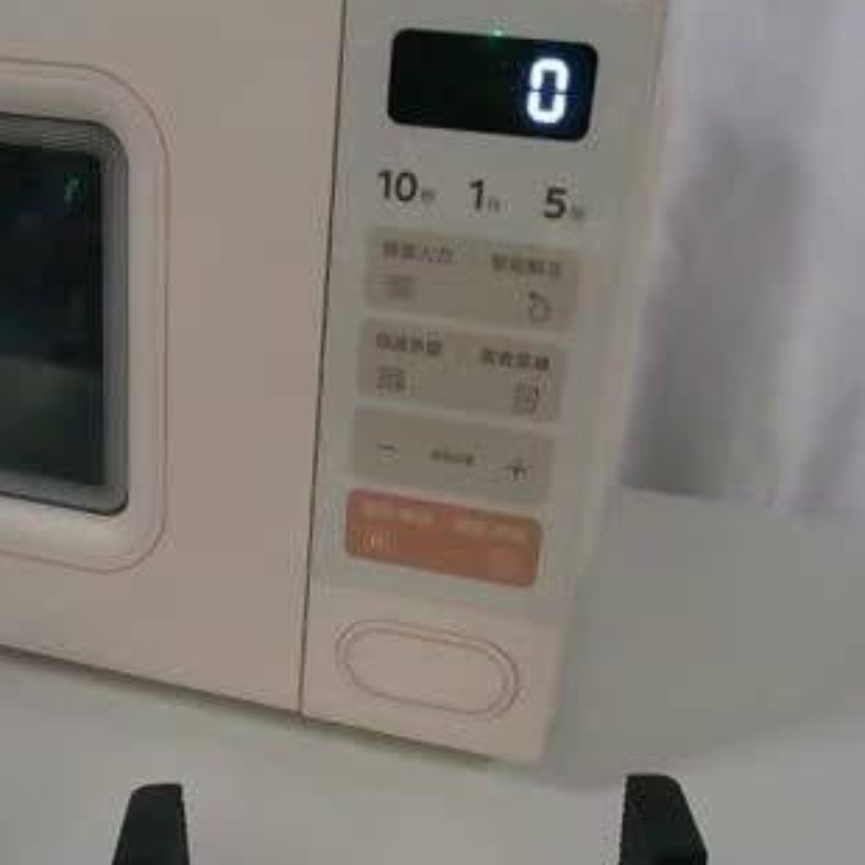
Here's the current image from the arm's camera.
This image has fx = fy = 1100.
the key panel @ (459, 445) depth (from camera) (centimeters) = 31.4
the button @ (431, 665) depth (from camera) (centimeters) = 34.7
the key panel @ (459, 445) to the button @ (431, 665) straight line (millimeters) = 77
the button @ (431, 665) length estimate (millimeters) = 58
